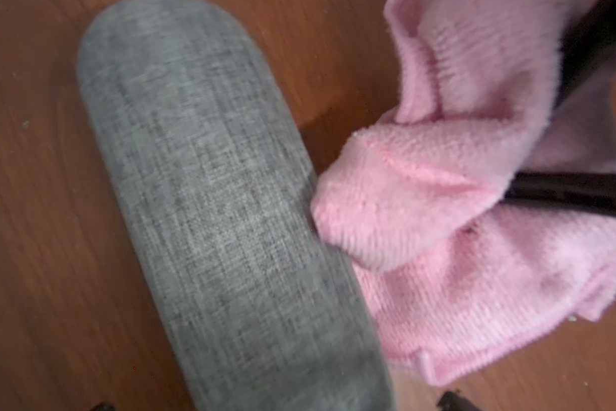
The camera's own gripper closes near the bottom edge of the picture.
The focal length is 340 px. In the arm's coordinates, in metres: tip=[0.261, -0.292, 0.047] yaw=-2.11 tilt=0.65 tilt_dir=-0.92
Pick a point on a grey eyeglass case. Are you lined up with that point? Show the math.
Grey eyeglass case: at (227, 222)
Spot straight below the gripper: (285, 407)
Gap right in the picture ≈ -0.018 m
Gap up in the picture ≈ 0.049 m
Picture right, in the arm's axes = (cos(yaw), sin(yaw)) = (cos(-2.11), sin(-2.11)) = (-0.513, -0.858)
Picture up, in the arm's axes = (-sin(yaw), cos(yaw)) = (0.858, -0.513)
Move = gap right · picture right + gap up · picture up = -0.018 · (-0.513, -0.858) + 0.049 · (0.858, -0.513) = (0.051, -0.010) m
Target = tip + move = (0.261, -0.292) + (0.051, -0.010) = (0.312, -0.302) m
Length of the move = √(0.051² + (-0.010)²) = 0.052 m
Lined up (within 0.02 m)? 0.052 ≥ 0.02, so no
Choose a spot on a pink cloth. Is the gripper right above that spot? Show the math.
Pink cloth: at (462, 232)
Spot straight below the gripper: (285, 407)
Gap right in the picture ≈ 0.054 m
Gap up in the picture ≈ 0.046 m
Picture right, in the arm's axes = (cos(yaw), sin(yaw)) = (cos(-2.11), sin(-2.11)) = (-0.513, -0.858)
Picture up, in the arm's axes = (-sin(yaw), cos(yaw)) = (0.858, -0.513)
Move = gap right · picture right + gap up · picture up = 0.054 · (-0.513, -0.858) + 0.046 · (0.858, -0.513) = (0.012, -0.070) m
Target = tip + move = (0.261, -0.292) + (0.012, -0.070) = (0.273, -0.362) m
Length of the move = √(0.012² + (-0.070)²) = 0.071 m
Lined up (within 0.02 m)? 0.071 ≥ 0.02, so no
